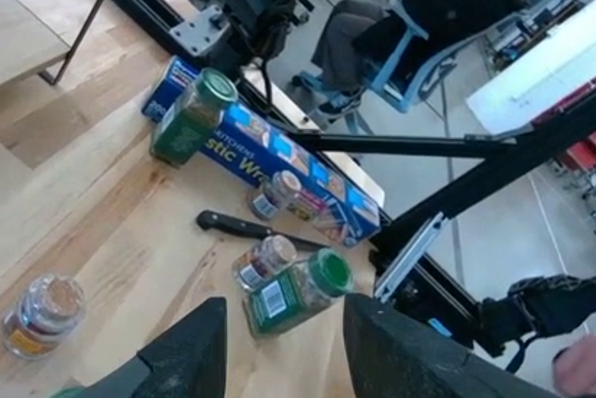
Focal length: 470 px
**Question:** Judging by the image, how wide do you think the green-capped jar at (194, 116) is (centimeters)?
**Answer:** approximately 5.1 cm

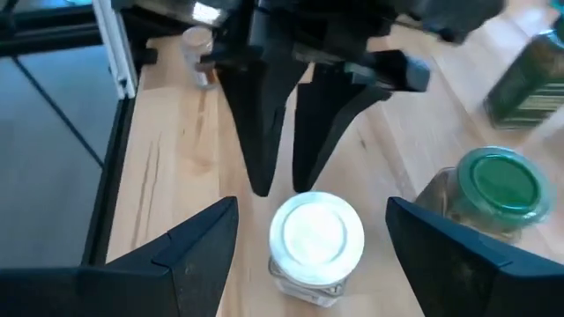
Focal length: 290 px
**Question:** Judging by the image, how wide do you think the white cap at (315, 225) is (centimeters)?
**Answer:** approximately 4.4 cm

